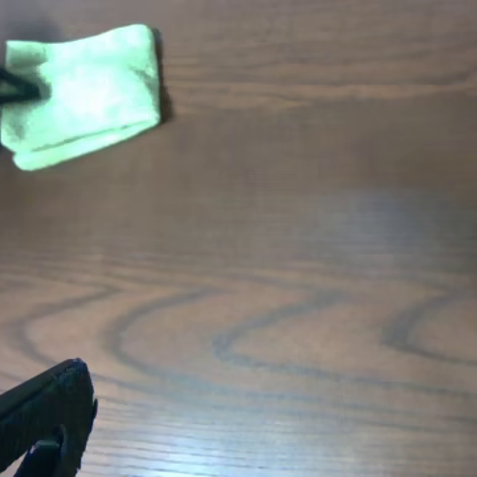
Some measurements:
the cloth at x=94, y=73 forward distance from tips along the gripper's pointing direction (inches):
14.6
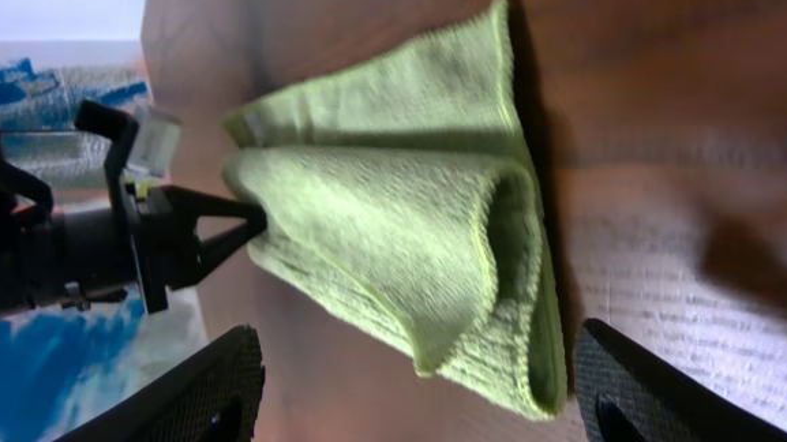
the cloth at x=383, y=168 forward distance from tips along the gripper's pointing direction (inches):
3.0
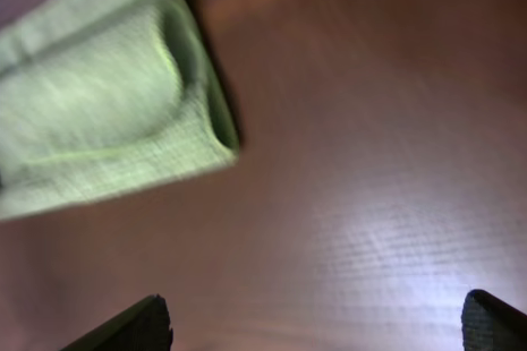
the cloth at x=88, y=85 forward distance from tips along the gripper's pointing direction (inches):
5.4
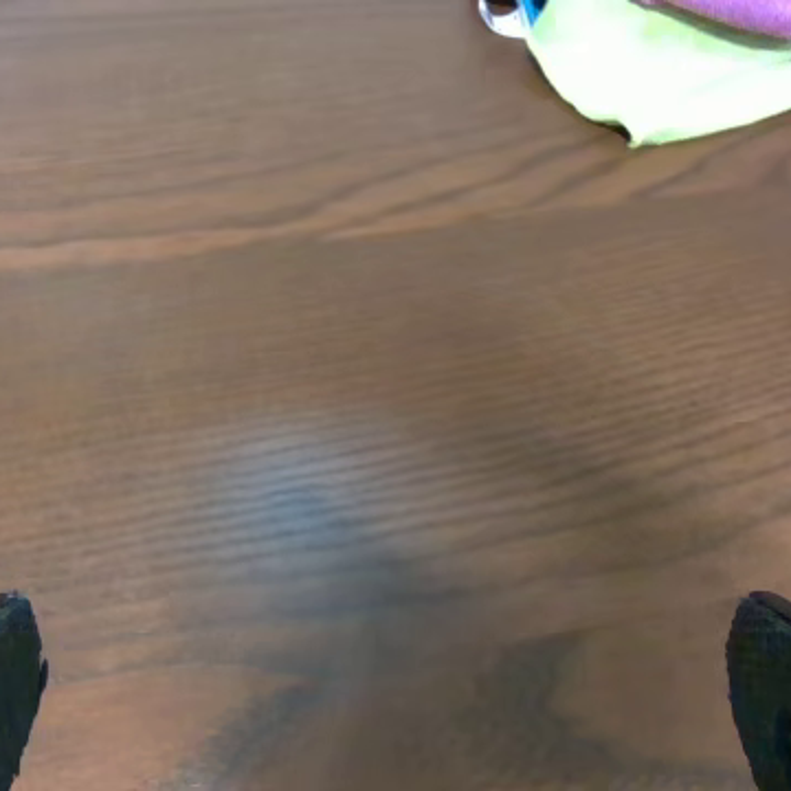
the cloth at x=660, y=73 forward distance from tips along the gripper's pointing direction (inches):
12.9
